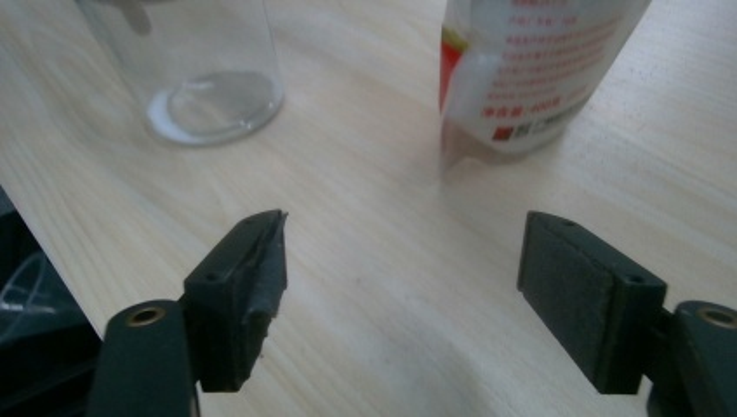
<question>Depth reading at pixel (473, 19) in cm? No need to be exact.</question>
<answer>13</answer>
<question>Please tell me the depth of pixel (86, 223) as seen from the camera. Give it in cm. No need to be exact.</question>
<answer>18</answer>
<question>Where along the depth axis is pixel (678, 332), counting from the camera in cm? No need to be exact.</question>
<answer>6</answer>
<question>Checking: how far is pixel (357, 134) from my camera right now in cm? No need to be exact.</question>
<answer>21</answer>
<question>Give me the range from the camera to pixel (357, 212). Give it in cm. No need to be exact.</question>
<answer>18</answer>
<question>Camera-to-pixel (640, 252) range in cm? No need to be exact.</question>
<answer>16</answer>
